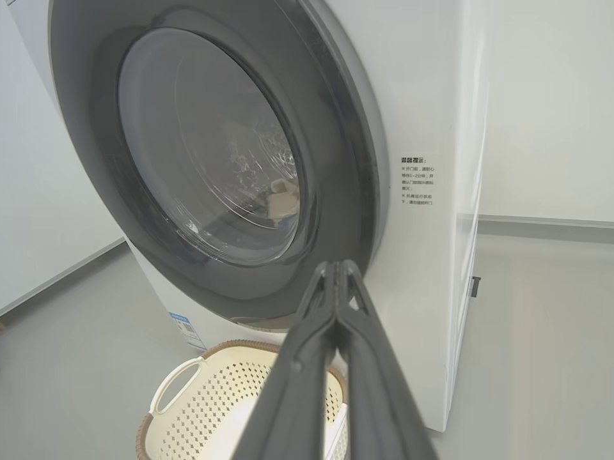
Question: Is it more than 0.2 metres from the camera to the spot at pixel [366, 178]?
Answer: Yes

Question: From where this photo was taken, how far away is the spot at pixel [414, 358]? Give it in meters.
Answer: 0.392

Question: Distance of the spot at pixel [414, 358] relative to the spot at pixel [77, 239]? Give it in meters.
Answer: 1.259

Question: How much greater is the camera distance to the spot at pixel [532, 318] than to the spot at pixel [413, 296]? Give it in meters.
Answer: 0.295

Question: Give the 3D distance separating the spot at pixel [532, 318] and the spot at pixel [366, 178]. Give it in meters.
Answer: 0.631

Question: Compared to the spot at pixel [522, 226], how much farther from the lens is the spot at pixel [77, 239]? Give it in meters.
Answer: 0.283

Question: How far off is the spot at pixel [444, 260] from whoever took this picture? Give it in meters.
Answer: 0.296

